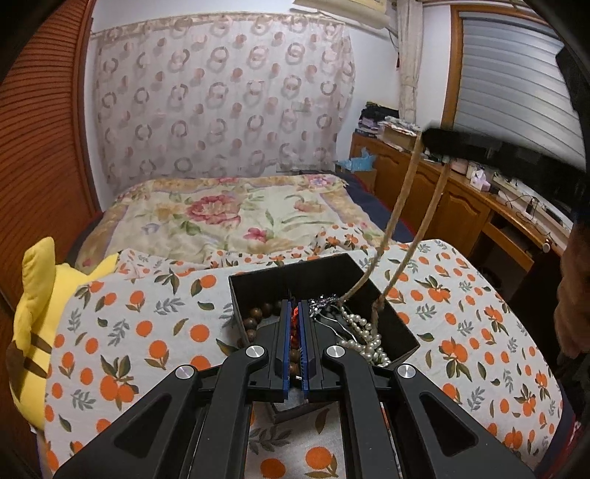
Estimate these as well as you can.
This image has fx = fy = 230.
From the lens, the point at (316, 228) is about 90.6 cm away.
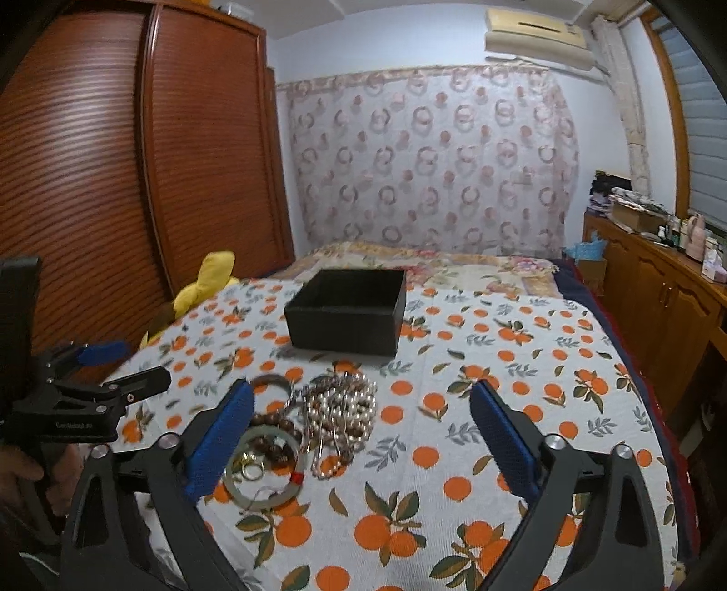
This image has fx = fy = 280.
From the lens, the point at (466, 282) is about 114.5 cm away.
